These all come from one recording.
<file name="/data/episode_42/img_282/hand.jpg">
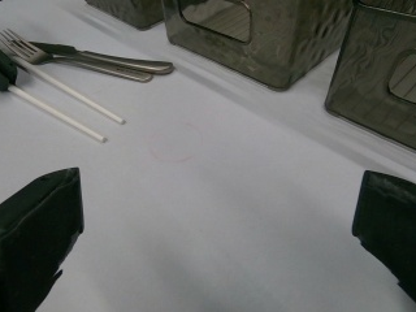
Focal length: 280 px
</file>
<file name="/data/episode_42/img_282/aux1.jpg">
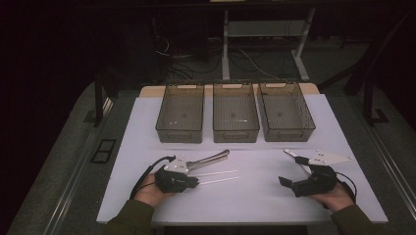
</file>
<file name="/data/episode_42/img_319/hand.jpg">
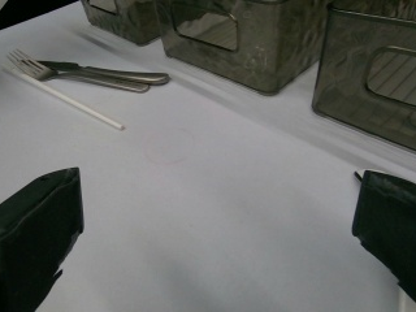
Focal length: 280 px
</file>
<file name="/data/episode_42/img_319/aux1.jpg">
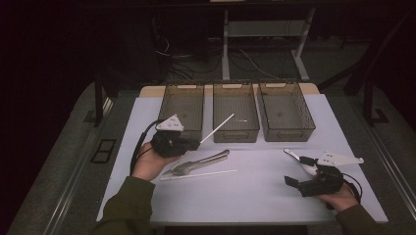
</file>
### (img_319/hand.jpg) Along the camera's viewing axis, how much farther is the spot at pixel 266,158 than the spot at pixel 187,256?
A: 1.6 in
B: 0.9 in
A: 1.6 in

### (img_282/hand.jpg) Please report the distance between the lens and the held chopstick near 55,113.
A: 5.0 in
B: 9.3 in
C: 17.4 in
B: 9.3 in

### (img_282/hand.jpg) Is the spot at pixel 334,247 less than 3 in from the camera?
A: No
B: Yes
A: No

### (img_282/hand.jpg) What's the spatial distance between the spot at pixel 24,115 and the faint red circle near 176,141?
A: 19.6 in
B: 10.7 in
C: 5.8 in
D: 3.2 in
C: 5.8 in

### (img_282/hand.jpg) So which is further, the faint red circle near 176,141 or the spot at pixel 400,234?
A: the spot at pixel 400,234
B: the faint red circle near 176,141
B: the faint red circle near 176,141

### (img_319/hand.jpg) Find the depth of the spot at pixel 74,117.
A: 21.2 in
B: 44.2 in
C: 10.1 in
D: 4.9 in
C: 10.1 in

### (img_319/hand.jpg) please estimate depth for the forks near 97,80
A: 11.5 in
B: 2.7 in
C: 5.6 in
A: 11.5 in

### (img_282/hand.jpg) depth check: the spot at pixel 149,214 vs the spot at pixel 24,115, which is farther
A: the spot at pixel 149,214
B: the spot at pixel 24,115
B: the spot at pixel 24,115

